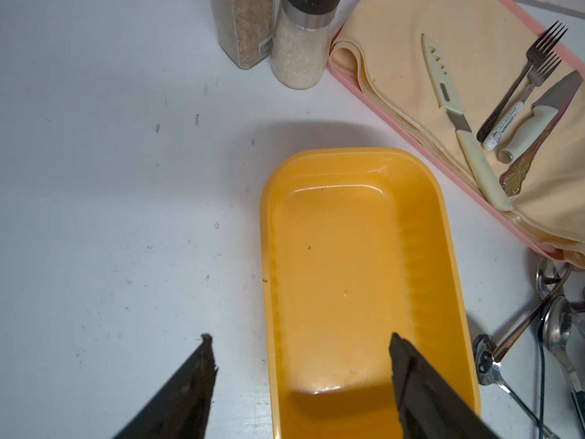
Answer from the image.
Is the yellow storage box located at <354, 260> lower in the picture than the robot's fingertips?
no

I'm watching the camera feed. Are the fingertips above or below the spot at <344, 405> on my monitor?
above

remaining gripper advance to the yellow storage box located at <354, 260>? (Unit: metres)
0.154 metres

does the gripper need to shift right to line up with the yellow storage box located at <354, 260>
yes

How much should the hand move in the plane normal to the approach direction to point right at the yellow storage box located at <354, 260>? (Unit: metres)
0.056 metres right / 0.081 metres down

